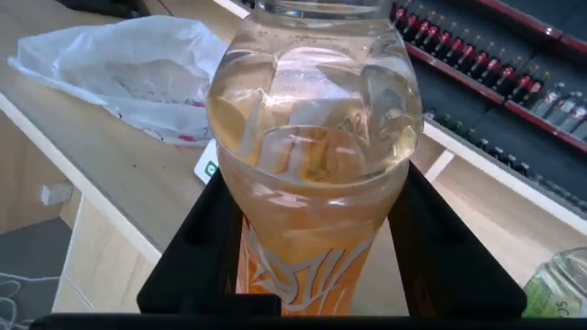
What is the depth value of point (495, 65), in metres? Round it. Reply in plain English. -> Point (495, 65) appears at a camera distance of 1.93 metres.
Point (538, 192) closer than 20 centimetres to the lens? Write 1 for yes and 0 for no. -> 0
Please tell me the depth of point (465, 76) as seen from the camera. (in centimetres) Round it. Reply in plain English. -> The distance from the camera to point (465, 76) is 189 centimetres.
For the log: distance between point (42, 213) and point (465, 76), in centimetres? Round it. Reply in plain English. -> As the crow flies, point (42, 213) to point (465, 76) is 236 centimetres.
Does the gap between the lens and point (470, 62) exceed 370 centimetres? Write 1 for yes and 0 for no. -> 0
